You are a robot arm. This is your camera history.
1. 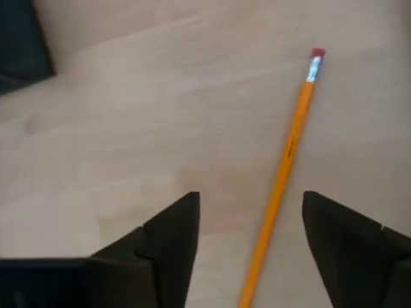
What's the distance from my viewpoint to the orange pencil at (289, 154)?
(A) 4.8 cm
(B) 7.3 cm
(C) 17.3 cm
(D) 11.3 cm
C
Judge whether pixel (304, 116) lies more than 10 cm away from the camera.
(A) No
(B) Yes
B
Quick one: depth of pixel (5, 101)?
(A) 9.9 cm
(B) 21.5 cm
B
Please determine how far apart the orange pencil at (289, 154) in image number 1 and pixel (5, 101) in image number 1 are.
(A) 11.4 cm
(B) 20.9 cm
B
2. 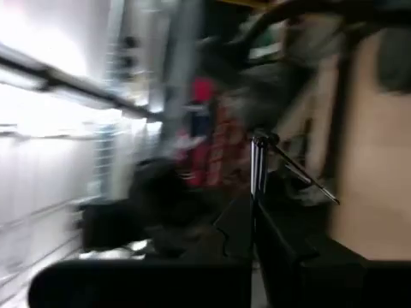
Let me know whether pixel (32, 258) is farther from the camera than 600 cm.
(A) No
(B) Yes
A
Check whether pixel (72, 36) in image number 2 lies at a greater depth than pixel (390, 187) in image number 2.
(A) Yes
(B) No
A
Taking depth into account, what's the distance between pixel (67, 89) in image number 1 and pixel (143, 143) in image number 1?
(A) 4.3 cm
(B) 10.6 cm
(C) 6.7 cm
C
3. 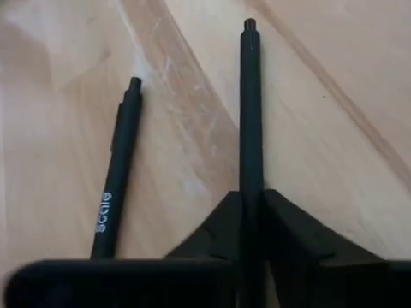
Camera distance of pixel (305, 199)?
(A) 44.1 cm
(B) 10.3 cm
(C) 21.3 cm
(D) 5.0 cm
B
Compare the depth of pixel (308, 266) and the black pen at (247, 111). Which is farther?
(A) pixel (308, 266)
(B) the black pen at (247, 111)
B
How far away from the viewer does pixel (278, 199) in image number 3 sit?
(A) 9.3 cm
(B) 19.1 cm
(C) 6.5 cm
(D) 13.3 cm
A
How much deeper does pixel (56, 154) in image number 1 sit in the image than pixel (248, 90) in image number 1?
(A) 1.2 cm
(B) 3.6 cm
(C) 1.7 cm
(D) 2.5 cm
B
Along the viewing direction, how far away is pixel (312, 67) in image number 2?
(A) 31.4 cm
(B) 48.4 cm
A
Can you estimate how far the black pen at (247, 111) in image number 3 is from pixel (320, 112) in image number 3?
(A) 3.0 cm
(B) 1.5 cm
A
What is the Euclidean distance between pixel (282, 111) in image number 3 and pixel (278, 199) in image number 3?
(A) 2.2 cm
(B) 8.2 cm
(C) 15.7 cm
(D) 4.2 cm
D
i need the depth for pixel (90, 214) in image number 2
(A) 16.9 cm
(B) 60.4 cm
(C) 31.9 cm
C
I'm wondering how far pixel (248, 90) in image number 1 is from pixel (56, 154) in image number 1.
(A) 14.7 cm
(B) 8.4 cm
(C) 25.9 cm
A
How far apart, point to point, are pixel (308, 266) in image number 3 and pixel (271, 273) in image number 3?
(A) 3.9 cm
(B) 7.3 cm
A
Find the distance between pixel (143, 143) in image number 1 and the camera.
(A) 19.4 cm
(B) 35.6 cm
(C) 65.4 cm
A
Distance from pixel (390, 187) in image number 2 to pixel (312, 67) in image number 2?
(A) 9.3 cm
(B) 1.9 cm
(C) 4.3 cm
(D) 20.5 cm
D
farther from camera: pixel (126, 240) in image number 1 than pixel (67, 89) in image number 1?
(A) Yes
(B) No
B
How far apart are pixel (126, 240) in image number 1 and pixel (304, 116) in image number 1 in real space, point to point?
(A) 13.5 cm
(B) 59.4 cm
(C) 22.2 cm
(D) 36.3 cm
A
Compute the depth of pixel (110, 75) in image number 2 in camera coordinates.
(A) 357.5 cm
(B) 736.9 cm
A
